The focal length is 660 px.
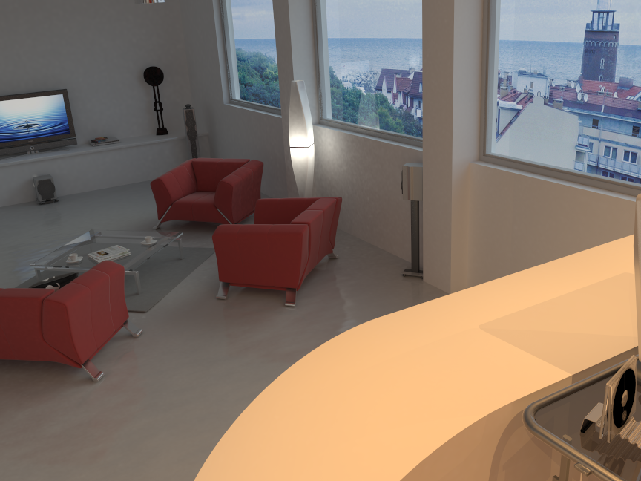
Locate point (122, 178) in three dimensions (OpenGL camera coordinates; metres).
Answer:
(-3.24, 1.01, -10.75)

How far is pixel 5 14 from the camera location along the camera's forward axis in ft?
32.3

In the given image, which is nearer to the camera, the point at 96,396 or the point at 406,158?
the point at 96,396

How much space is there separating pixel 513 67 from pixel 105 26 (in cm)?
758

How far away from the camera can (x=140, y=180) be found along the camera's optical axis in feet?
35.8

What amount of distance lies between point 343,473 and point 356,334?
449 mm

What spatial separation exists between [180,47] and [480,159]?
7.17 metres

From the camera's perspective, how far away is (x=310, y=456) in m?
1.44

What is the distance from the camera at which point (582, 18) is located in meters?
4.62

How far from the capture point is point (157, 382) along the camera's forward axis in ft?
16.0

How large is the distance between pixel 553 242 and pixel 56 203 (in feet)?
24.9

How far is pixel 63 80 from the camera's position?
1048 cm

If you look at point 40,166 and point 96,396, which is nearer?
point 96,396

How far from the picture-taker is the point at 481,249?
584 centimetres

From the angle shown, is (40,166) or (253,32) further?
(40,166)

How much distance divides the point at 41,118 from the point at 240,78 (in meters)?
3.19

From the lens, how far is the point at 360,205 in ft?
24.5

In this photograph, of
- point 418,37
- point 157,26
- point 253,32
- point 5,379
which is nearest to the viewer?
point 5,379

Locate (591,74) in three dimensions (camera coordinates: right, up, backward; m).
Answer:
(1.90, 1.16, -4.65)

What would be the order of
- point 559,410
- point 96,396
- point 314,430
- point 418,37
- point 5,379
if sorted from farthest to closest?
point 418,37 → point 5,379 → point 96,396 → point 314,430 → point 559,410

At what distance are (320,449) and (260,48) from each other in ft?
27.2

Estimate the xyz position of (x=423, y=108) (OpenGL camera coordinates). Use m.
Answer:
(0.90, 1.16, -5.82)

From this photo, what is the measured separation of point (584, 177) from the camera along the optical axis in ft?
15.9
